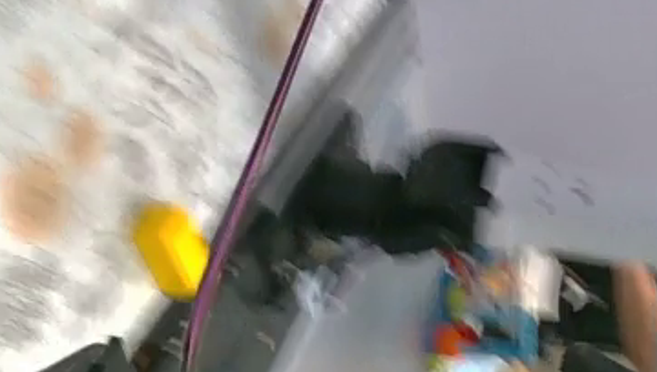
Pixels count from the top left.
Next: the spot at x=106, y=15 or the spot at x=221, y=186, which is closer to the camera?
spot at x=106, y=15

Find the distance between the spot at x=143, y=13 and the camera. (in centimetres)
43.7

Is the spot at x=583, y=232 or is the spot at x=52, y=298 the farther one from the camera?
spot at x=583, y=232

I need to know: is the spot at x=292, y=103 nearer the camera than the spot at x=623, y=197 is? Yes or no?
No

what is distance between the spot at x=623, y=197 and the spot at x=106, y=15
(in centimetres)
35.0

